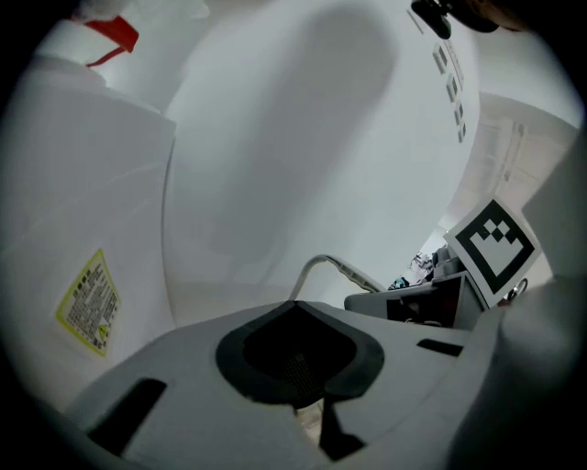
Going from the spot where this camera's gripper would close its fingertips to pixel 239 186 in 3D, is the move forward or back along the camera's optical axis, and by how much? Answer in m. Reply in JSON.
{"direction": "forward", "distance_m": 0.080}

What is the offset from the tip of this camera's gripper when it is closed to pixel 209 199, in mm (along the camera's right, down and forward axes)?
(-129, -105, 72)

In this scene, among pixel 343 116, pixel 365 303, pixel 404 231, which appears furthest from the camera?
pixel 404 231

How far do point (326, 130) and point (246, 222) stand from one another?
7.85 inches

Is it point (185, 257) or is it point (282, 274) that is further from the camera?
point (282, 274)

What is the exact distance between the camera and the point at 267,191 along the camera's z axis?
8.21 inches

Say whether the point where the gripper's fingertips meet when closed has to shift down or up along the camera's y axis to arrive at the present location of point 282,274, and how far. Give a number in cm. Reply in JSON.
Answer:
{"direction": "down", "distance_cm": 4.3}

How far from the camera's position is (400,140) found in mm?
236

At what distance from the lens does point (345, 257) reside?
1.262ft

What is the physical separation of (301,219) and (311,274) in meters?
0.175

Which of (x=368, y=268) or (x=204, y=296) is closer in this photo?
(x=204, y=296)

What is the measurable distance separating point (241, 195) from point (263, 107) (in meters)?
0.128

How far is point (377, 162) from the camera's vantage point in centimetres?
24.8

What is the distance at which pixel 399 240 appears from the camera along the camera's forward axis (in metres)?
0.472

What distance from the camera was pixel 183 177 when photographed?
15.2cm

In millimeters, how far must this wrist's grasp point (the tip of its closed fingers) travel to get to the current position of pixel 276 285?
247

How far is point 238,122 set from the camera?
143mm

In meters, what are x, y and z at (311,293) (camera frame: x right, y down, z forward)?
(0.062, 0.187, 0.421)

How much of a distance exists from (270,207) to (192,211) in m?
0.122

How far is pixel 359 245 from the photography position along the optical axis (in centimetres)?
38.1

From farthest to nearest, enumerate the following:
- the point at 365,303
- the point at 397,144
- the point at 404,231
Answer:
the point at 404,231 > the point at 397,144 > the point at 365,303

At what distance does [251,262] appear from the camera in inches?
10.81

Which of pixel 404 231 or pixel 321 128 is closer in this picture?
pixel 321 128

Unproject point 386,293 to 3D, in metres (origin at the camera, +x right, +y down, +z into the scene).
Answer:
(0.085, 0.052, 0.105)

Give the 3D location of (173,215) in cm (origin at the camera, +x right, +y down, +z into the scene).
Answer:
(-17.8, -3.0, 17.0)

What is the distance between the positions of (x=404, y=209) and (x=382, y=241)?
0.427 ft

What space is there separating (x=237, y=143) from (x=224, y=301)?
1.118 ft
